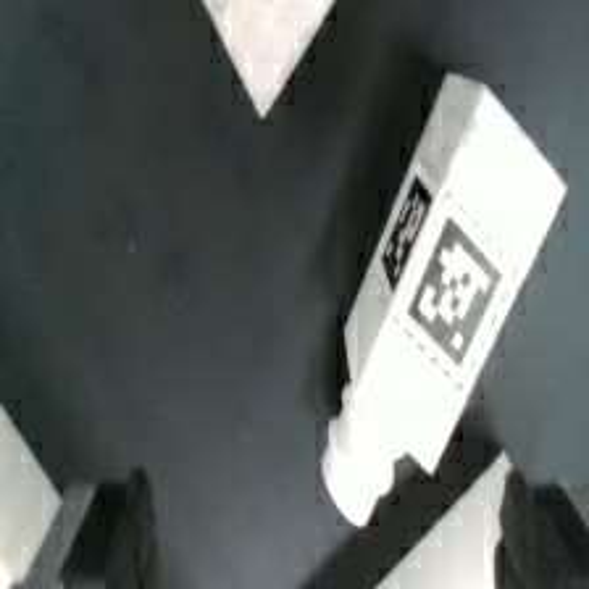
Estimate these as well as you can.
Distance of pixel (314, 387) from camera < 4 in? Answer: Nope.
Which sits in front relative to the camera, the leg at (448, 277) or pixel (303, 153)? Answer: The leg at (448, 277).
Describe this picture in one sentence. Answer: A white block-shaped piece with square black-and-white markers and a rounded end lies on a dark surface, with parts of other white objects and dark gripper fingers at the edges.
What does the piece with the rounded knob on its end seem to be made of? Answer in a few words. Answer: Probably plastic
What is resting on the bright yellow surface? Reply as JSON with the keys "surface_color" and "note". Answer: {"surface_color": "dark gray", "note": "The surface is not yellow; it is dark gray, with white pieces on it."}
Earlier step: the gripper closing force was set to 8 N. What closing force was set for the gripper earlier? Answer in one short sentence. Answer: The closing force was set to 8 N.
